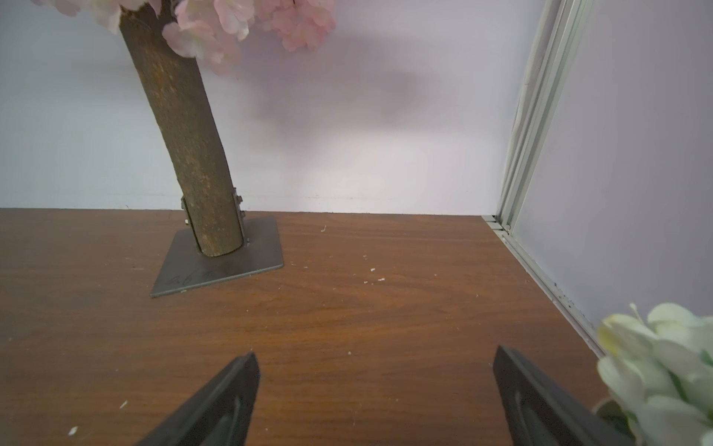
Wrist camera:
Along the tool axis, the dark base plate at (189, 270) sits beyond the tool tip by 20 cm.
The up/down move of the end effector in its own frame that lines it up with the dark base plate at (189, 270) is 11 cm down.
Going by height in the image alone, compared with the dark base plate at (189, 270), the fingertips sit lower.
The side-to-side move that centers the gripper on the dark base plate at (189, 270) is 23 cm left.
